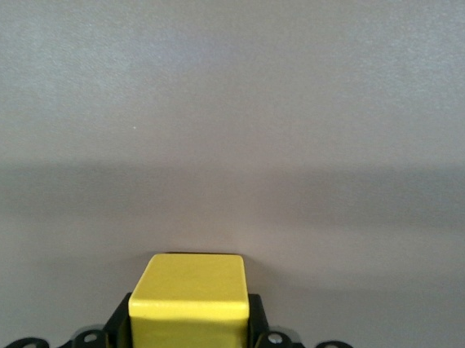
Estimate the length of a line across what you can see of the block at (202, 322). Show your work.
True size ≈ 4.8 cm
Endpoints: (130, 322), (247, 322)
Size in pixels = 247 - 130 = 117 px
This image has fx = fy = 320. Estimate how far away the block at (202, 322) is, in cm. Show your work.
Distance from the camera = focal length * true size / size in pixels = 320 * 4.8 / 117 = 13.1 cm
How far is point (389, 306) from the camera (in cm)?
17.4
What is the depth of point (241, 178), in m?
0.166
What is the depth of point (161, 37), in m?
0.154
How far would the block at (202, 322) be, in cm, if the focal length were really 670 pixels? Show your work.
Distance from the camera = focal length * true size / size in pixels = 670 * 4.8 / 117 = 27.5 cm
